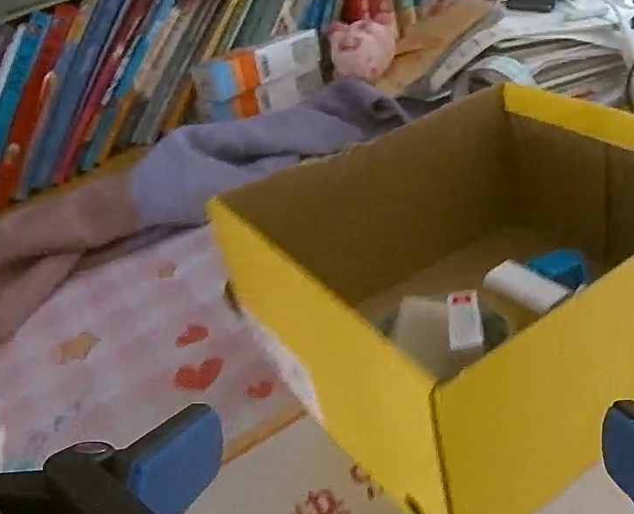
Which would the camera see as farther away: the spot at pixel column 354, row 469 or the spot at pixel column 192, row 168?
The spot at pixel column 192, row 168
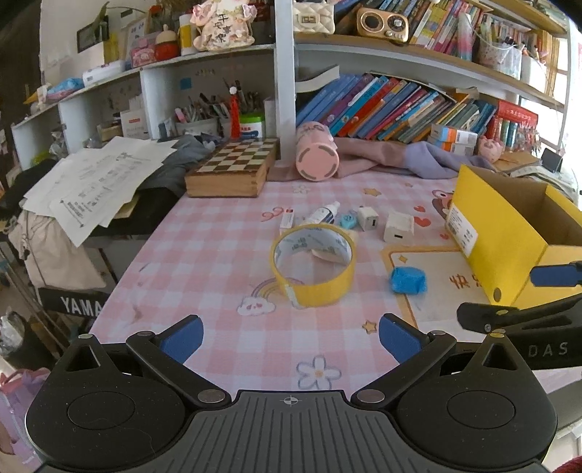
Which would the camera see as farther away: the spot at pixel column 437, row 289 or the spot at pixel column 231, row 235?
The spot at pixel column 231, row 235
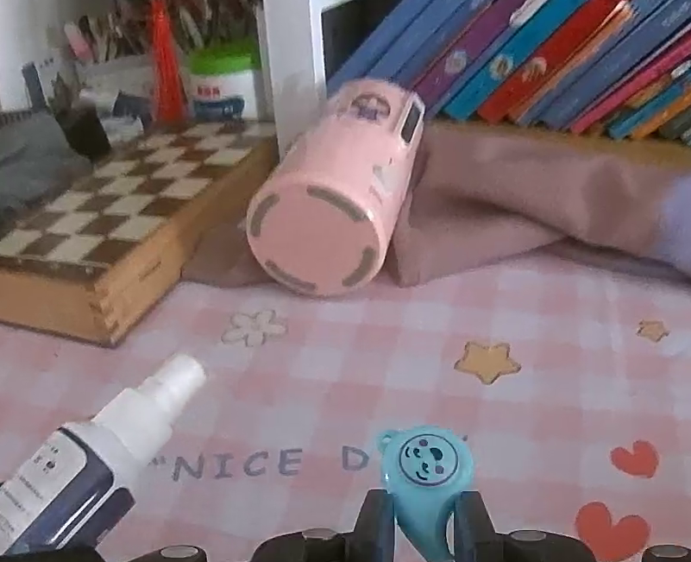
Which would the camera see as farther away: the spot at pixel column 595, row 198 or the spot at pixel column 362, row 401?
The spot at pixel column 595, row 198
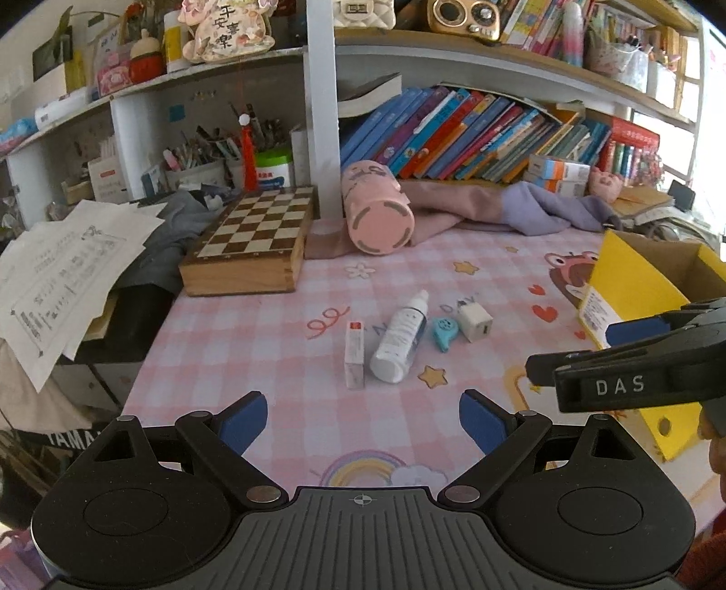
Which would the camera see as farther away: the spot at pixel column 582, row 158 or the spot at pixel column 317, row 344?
The spot at pixel column 582, row 158
